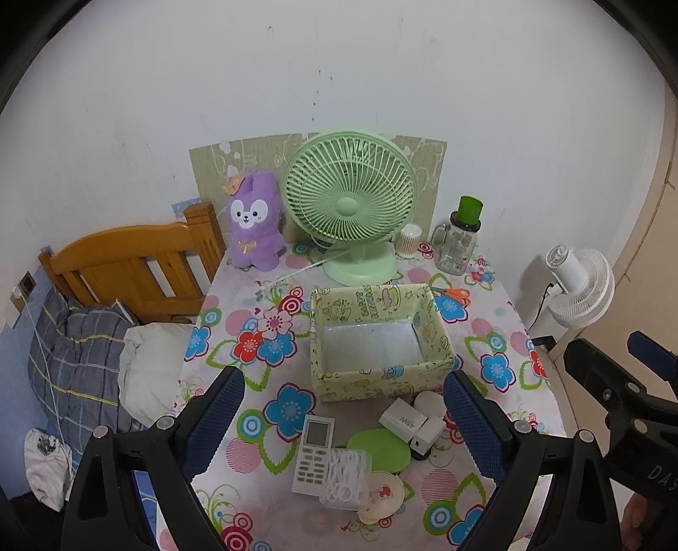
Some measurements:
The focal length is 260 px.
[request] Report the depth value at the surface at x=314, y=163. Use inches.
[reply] 13.3 in
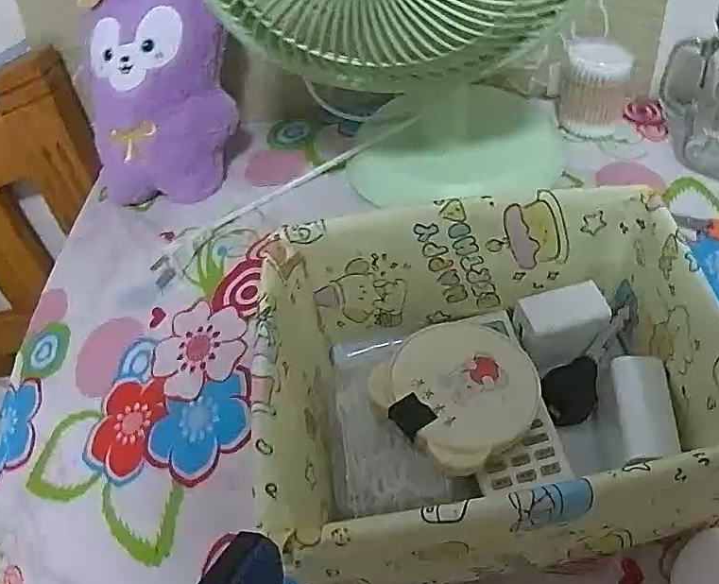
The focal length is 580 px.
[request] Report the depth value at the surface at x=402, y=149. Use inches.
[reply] 17.3 in
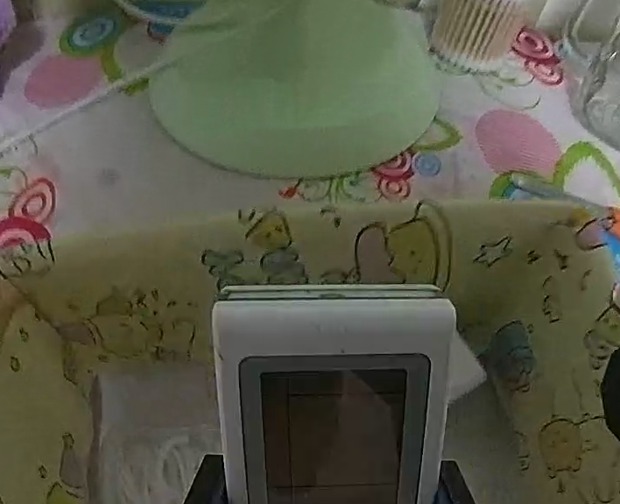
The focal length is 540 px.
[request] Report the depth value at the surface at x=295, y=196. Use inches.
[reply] 10.8 in
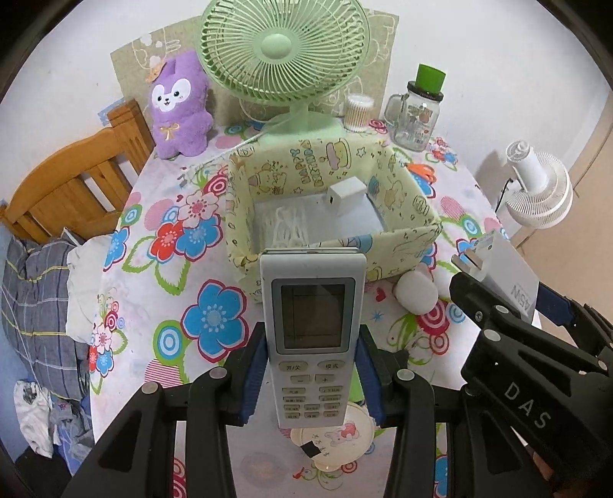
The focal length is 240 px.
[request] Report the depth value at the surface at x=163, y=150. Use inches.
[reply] 14.4 in
